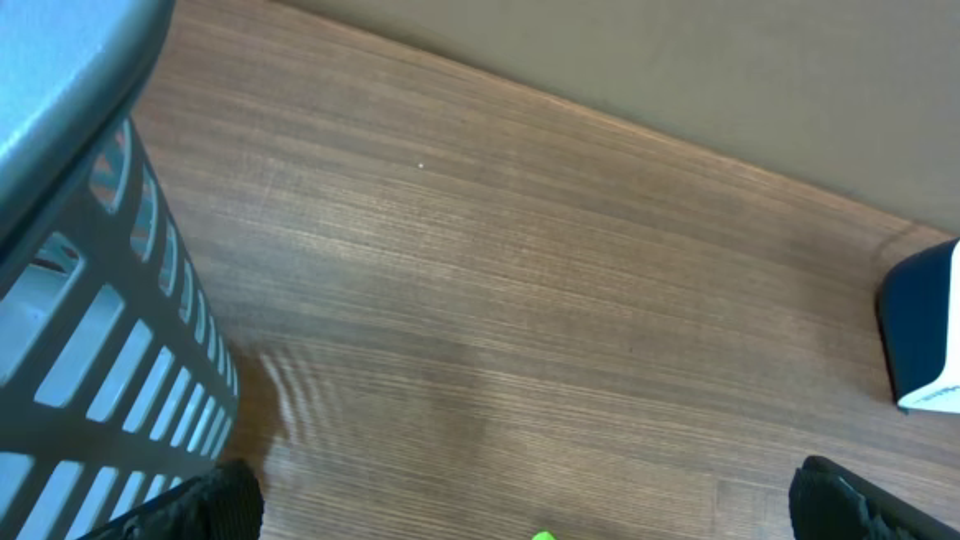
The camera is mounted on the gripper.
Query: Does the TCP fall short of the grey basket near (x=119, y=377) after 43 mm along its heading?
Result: Yep.
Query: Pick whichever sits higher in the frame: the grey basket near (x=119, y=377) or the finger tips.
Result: The grey basket near (x=119, y=377).
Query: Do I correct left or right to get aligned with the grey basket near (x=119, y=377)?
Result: Left.
